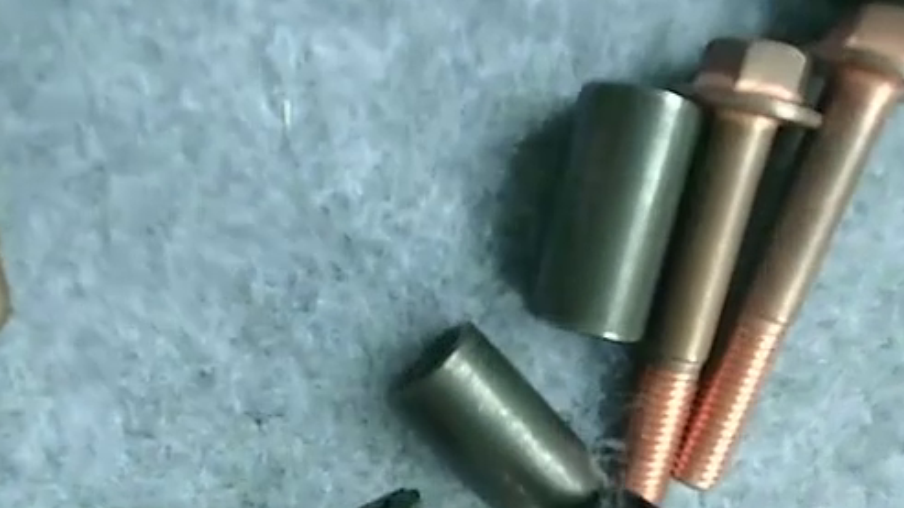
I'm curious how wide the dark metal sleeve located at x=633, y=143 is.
Something like 1.6 centimetres.

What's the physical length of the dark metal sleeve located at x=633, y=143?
It measures roughly 3.3 centimetres.

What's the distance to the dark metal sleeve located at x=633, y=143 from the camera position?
Maybe 11.1 centimetres.

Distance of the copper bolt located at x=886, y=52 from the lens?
The copper bolt located at x=886, y=52 sits about 11.1 centimetres away.

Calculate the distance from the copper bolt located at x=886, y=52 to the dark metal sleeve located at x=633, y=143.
Roughly 3.6 centimetres.

